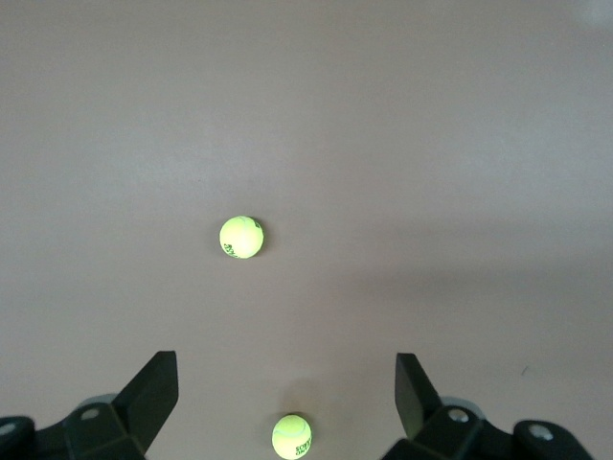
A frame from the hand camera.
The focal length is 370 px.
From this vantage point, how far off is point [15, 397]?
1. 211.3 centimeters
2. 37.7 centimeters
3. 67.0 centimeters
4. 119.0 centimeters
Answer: 3
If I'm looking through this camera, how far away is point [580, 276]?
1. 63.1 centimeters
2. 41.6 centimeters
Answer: 1
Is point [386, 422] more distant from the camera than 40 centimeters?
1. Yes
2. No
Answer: 1
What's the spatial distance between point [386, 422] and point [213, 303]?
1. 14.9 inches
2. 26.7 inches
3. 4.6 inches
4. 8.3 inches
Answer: 1
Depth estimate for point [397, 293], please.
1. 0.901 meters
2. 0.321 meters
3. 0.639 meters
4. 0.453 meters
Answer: 3
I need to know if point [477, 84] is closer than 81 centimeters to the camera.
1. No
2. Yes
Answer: 2
